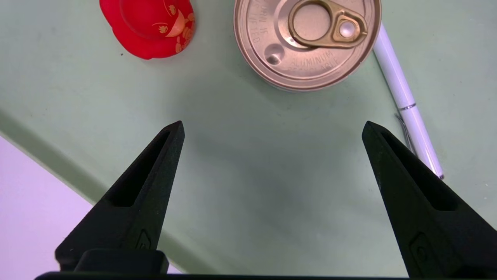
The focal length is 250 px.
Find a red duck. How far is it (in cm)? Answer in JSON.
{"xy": [150, 25], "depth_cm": 12.6}
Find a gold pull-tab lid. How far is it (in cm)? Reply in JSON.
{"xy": [307, 42], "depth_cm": 11.7}
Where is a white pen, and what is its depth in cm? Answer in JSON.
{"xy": [406, 105], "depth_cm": 14.3}
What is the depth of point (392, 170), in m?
0.094
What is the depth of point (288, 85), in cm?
12.2
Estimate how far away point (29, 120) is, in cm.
16.9
